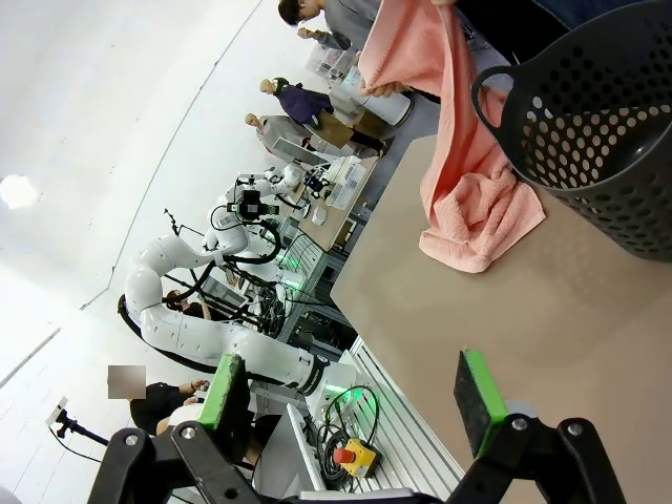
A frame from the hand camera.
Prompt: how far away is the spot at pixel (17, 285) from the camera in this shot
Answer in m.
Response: 3.29

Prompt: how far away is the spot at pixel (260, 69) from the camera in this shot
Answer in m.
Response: 3.88

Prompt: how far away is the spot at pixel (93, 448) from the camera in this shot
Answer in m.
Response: 2.19

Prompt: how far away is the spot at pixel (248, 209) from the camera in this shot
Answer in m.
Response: 1.16

